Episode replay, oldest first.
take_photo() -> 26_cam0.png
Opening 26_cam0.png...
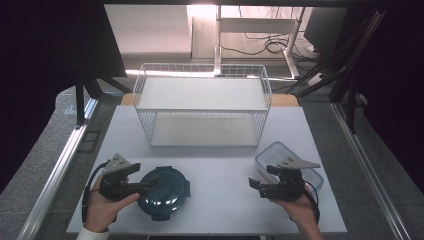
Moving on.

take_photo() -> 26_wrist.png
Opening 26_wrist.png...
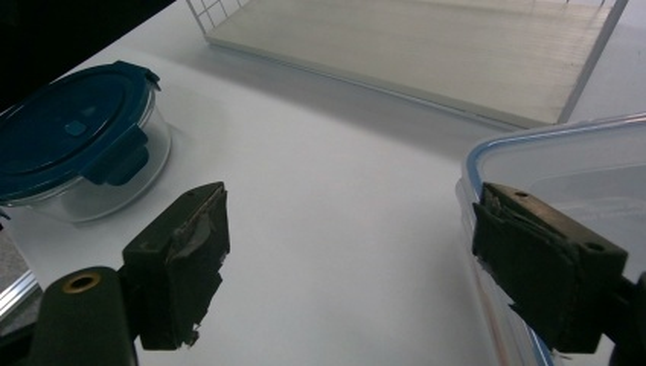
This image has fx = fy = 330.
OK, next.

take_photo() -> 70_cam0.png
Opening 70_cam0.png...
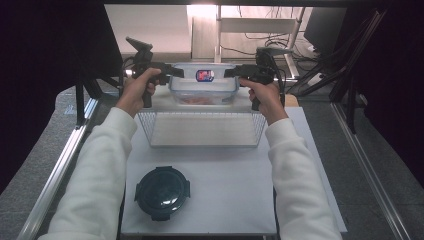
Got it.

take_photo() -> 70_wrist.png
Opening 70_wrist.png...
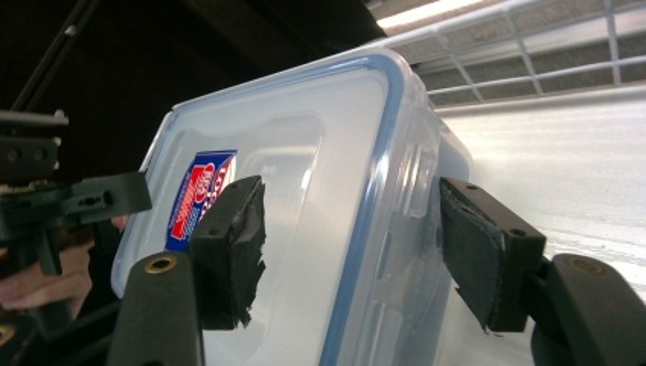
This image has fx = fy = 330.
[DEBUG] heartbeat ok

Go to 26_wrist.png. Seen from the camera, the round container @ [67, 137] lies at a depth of two hundred forty-two millimetres.
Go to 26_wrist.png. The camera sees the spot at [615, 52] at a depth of two hundred sixty-eight millimetres.
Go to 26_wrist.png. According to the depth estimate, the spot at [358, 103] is two hundred ninety-nine millimetres from the camera.
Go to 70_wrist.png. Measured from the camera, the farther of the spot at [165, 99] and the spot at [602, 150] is the spot at [165, 99].
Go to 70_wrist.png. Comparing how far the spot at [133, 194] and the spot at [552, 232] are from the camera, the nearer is the spot at [133, 194].
